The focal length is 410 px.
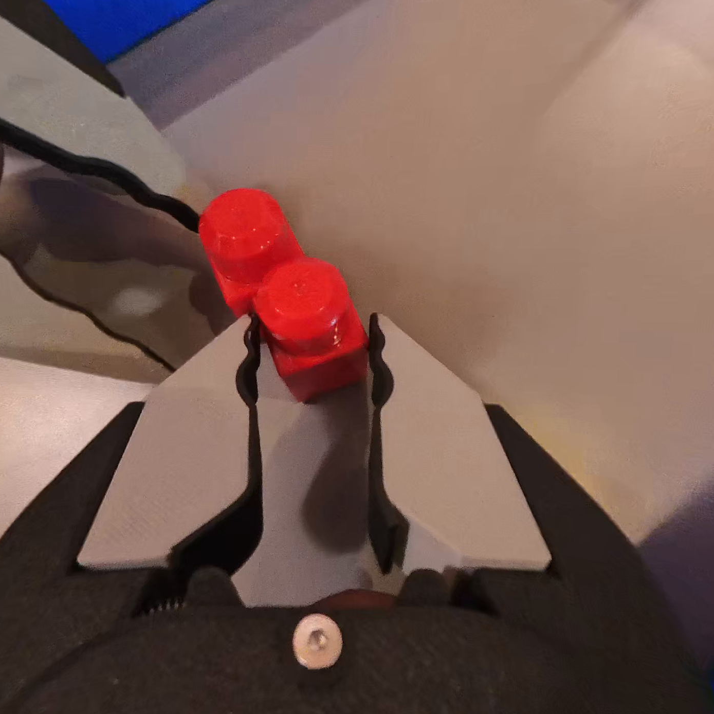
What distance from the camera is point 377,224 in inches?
7.46

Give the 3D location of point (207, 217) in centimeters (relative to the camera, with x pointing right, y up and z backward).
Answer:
(-4.8, 4.4, -12.6)

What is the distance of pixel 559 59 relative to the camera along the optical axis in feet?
0.70

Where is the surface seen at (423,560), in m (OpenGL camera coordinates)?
(0.010, -0.033, -0.069)

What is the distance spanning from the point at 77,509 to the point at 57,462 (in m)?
0.13

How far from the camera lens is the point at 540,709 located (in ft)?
0.15

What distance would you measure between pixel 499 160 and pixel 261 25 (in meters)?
0.15

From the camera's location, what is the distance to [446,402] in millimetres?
96

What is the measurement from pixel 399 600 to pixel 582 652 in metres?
0.02

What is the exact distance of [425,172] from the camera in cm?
19.6

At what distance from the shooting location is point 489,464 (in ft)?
0.27

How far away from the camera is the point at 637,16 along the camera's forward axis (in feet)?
0.71

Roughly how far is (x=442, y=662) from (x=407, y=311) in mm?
142

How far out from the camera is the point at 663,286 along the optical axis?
0.18 meters

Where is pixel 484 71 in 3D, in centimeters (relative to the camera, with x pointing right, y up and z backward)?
(6.1, 14.0, -21.0)

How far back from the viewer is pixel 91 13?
0.605 feet
